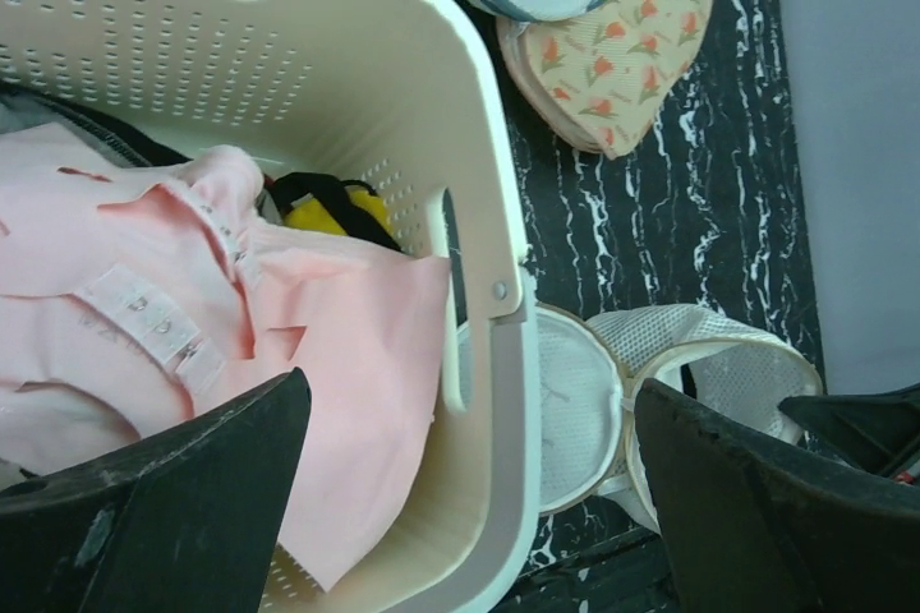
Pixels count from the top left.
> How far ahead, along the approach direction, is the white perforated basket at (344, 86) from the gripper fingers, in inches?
around 7.1in
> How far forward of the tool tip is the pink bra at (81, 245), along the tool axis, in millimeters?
around 59mm
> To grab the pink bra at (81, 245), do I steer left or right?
left
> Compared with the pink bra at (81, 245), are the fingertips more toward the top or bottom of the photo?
bottom
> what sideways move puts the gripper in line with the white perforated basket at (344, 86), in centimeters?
6.5cm to the left
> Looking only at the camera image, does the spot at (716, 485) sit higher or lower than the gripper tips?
lower
